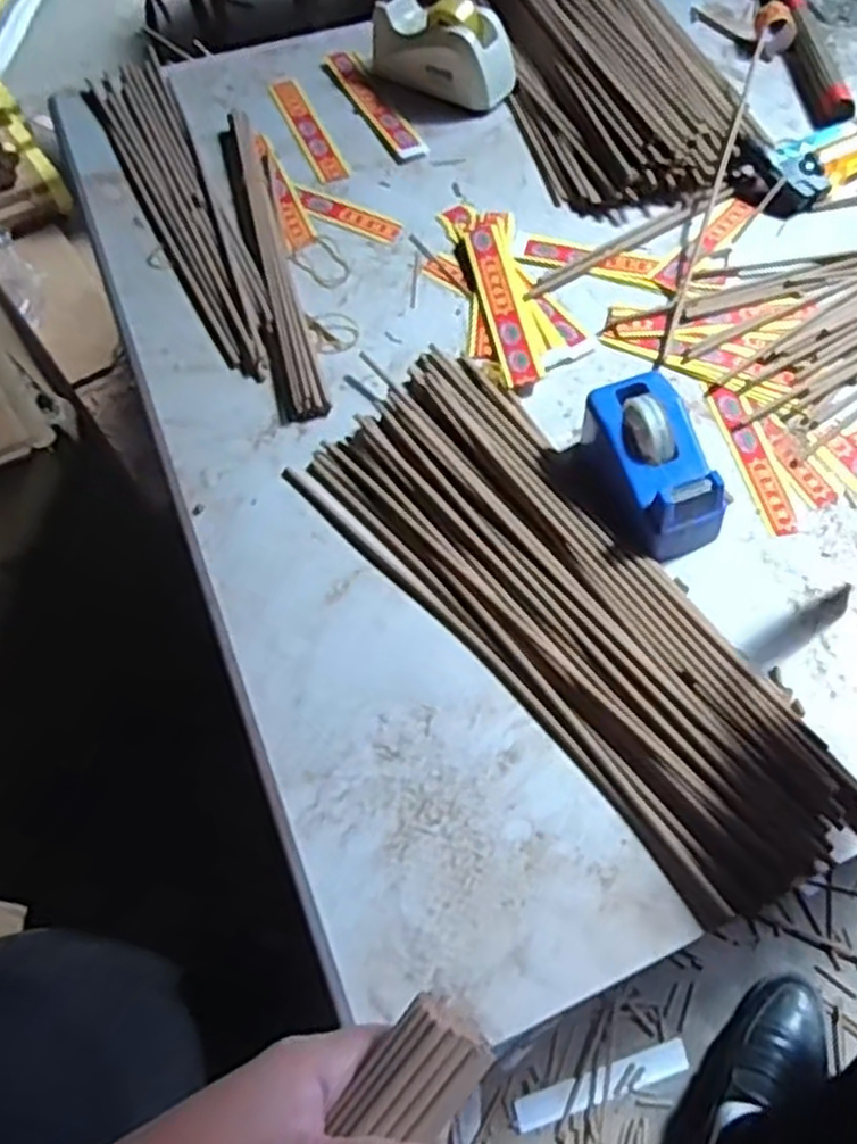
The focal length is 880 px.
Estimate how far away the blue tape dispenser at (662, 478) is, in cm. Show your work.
Opposite edges: (607, 384), (693, 552)
Real size: about 11.0 cm
Apparent size = sqrt((693 - 607)^2 + (552 - 384)^2) = 189 px
Distance = focal length * real size / apparent size = 880 * 11.0 / 189 = 51.2 cm
